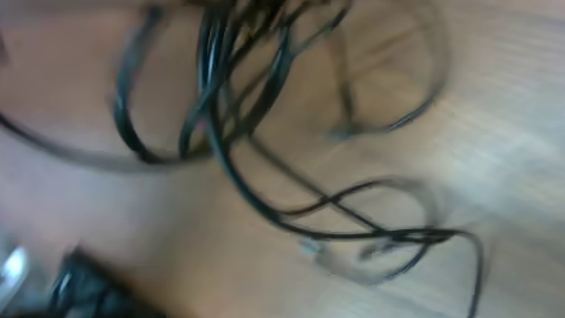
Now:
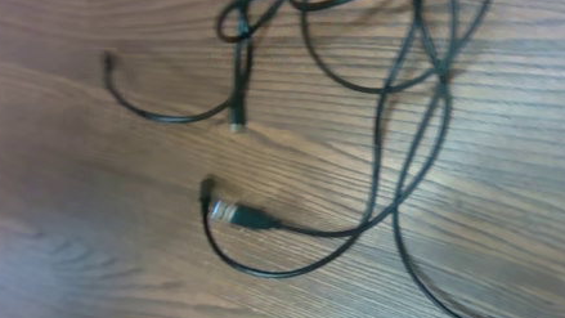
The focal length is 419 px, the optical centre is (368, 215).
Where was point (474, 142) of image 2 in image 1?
[557, 110]
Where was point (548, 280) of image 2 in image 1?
out of view
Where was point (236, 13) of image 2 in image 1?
out of view
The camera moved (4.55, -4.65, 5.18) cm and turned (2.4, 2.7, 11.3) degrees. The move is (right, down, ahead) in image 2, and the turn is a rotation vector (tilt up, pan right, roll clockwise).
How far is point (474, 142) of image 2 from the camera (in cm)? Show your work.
In image 1: (557, 110)
Lens distortion: small
With the camera's turn undone = (557, 110) rotated by (-2.4, -2.7, -11.3) degrees = (510, 98)
Disparity in y = 98 - 142 = -44 px
Pixels from centre = 98 - 215 = -117 px
Depth = (focal length * move down - pixels from centre * move ahead) / disparity = (419 * (-4.65) - (-117) * 5.18) / (-44) = (-1948.35 - (-606.06)) / (-44) = -1342.29 / (-44) = 30.5 cm
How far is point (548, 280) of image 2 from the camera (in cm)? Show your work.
In image 1: out of view, so can't triangulate
Depth ~ 30.3 cm
